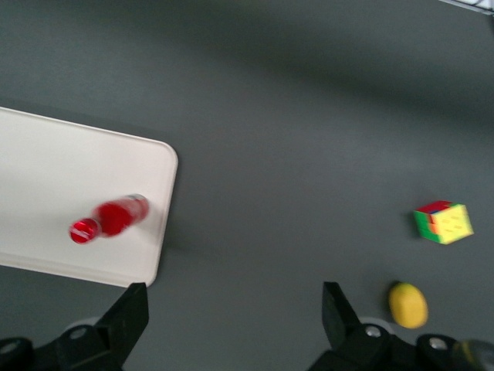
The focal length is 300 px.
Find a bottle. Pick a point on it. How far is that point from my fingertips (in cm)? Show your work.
Where the fingertips would meet: at (231, 288), depth ≈ 15.5 cm
Bottle: at (116, 216), depth ≈ 39.7 cm
Forward = object depth - fingertip depth = 39.7 - 15.5 = 24.2 cm
Right of the fingertips ≈ -17.0 cm
Down from the fingertips ≈ -1.3 cm
Total distance = √(forward² + right² + down²) = √(24.2² + (-17.0)² + (-1.3)²) = 29.6 cm
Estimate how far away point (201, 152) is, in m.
0.53
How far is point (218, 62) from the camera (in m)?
0.53
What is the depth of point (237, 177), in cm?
54.1
